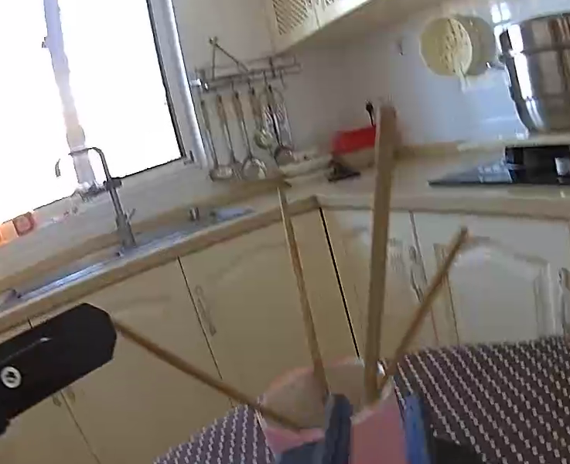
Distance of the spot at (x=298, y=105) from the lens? Roughly 193.3 cm.
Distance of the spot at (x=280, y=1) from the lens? Roughly 172.8 cm.
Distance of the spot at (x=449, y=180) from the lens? Roughly 99.8 cm.
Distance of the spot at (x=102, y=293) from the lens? Roughly 112.2 cm.
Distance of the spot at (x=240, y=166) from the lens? Roughly 183.6 cm.
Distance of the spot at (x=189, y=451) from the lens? Roughly 42.1 cm.
